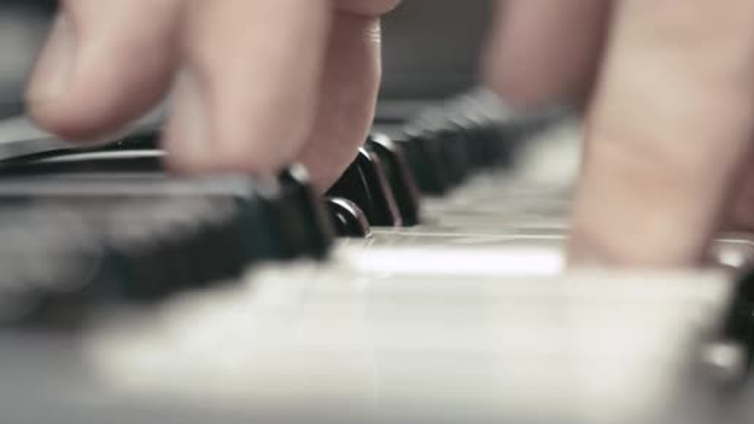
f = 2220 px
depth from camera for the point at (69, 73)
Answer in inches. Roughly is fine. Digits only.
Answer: 8
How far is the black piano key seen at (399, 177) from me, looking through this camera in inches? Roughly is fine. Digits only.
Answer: 11
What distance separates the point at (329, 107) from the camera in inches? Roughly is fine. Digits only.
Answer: 10
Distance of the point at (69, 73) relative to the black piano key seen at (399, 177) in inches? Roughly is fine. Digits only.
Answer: 3
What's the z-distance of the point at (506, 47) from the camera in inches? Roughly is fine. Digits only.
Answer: 8
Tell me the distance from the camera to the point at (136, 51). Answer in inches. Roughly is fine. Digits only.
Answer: 8
